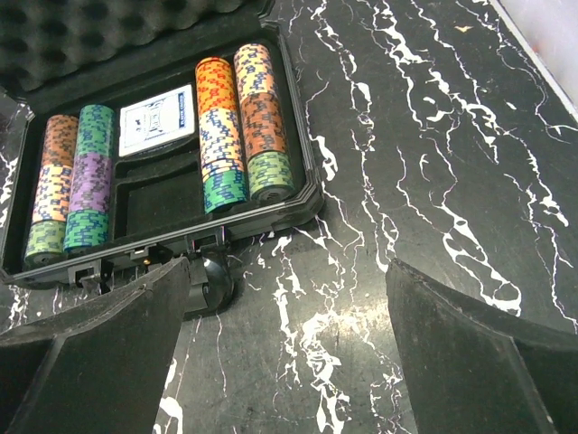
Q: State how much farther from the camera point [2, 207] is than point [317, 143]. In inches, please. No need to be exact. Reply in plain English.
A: Relative to the camera, point [2, 207] is deeper than point [317, 143] by 4 inches.
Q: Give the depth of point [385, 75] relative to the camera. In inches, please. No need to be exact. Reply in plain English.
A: In camera coordinates, point [385, 75] has a depth of 14 inches.
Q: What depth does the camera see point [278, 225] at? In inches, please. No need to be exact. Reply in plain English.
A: Relative to the camera, point [278, 225] sits at a depth of 12 inches.
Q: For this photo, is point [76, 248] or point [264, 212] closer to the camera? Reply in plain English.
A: Comparing point [76, 248] and point [264, 212], the smaller distance from the camera belongs to point [264, 212].
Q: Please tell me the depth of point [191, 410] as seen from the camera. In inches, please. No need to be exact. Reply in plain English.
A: Point [191, 410] sits 11 inches from the camera.
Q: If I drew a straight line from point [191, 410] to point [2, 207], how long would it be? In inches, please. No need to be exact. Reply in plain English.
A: The real-world distance between point [191, 410] and point [2, 207] is approximately 14 inches.
